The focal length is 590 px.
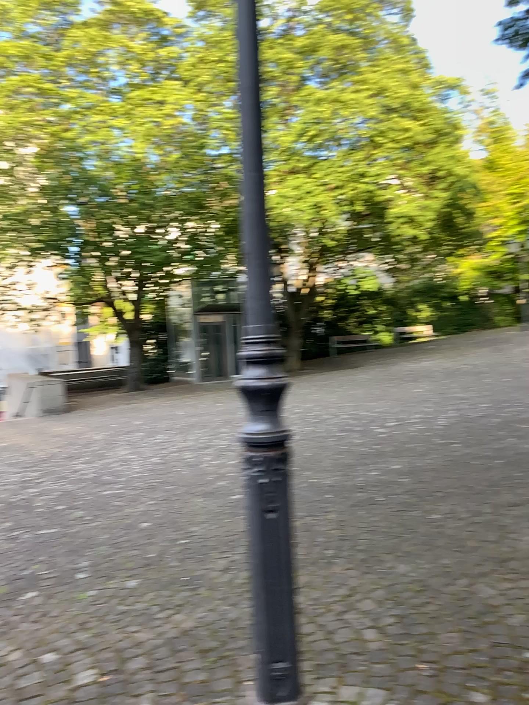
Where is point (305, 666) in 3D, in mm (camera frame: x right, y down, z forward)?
(169, 1281, 2330)

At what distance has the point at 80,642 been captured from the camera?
282cm

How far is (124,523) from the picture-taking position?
4.48 m

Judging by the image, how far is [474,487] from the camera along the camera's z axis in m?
4.37

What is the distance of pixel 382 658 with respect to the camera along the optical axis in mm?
2361

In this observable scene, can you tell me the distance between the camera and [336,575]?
320 cm

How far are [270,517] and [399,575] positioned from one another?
146 cm

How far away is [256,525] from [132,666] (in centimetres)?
177

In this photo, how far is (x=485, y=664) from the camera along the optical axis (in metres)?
2.25

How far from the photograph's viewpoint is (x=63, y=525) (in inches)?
178

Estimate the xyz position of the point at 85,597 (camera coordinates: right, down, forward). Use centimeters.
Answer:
(-100, 142, 330)

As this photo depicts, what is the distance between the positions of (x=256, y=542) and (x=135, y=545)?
842 mm

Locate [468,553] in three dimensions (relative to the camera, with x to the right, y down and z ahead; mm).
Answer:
(1155, 1177, 3299)

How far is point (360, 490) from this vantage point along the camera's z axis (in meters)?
4.64

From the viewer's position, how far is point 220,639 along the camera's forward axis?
104 inches
